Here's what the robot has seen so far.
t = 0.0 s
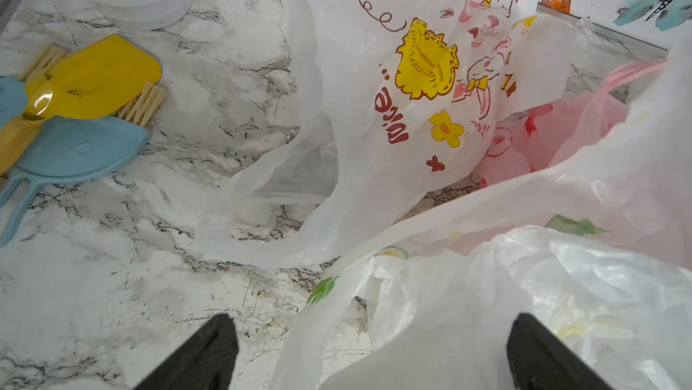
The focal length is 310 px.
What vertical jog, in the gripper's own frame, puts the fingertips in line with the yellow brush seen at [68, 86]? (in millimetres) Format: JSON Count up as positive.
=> {"up_mm": 18}
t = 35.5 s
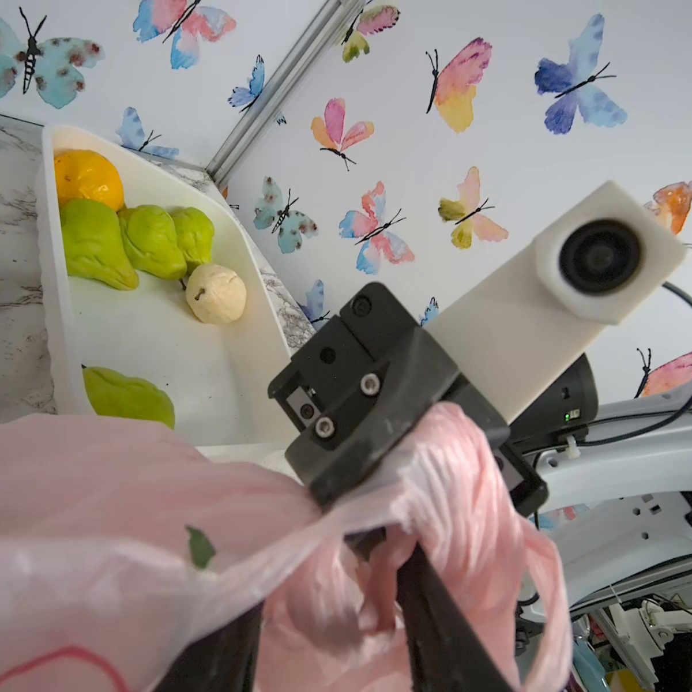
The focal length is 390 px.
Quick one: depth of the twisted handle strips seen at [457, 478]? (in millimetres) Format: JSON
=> {"result_mm": 84}
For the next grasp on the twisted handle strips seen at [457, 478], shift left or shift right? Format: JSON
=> {"result": "right"}
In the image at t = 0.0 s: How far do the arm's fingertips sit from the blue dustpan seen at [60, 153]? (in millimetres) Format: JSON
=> {"result_mm": 302}
